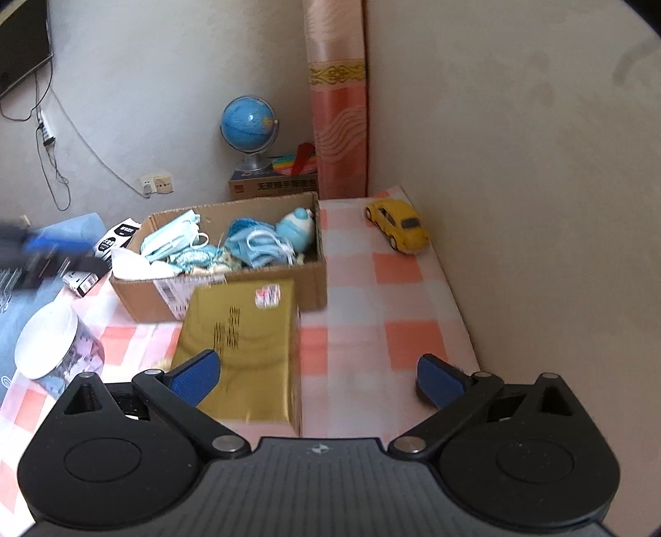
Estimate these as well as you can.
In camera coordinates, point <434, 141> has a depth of 0.340 m.
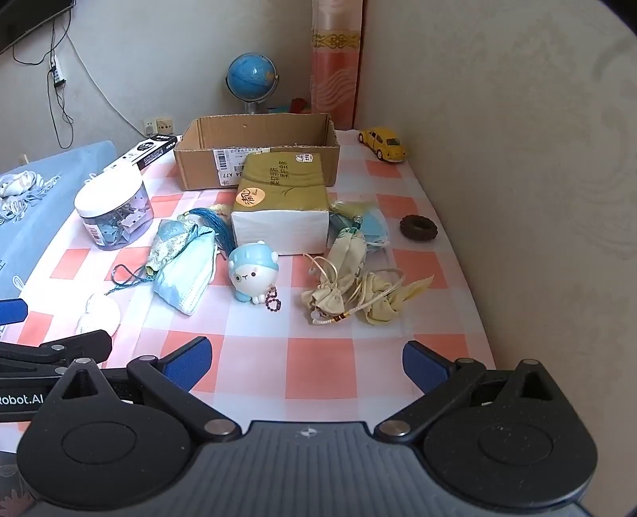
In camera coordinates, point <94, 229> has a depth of 0.294 m.
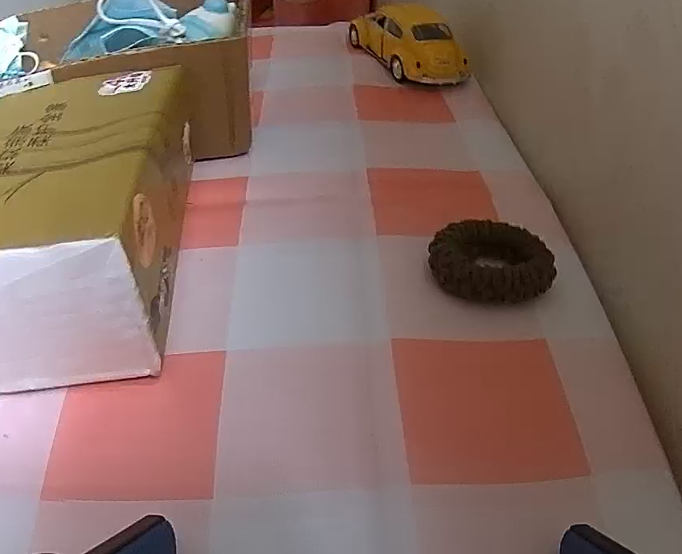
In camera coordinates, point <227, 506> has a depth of 0.153 m.
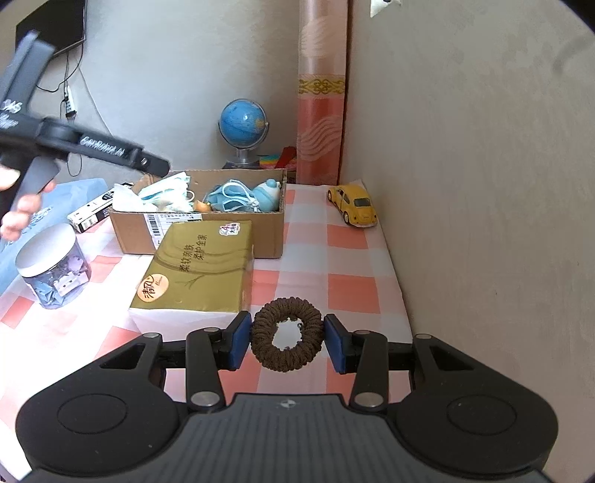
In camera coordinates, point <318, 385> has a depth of 0.207 m.
